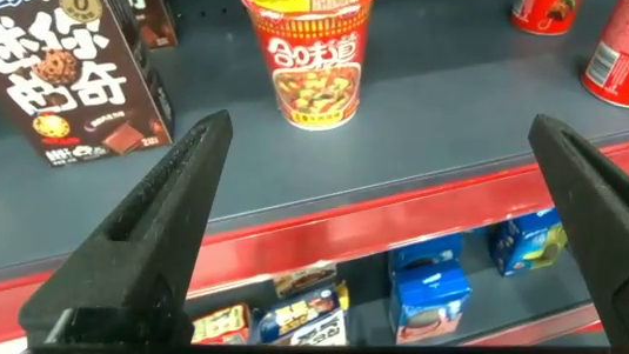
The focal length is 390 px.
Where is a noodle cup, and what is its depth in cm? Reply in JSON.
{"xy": [307, 0], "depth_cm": 25.1}
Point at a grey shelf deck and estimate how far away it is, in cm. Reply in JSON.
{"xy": [463, 75], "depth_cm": 37.7}
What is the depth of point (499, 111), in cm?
33.8
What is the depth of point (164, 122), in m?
0.29
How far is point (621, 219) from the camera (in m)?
0.08
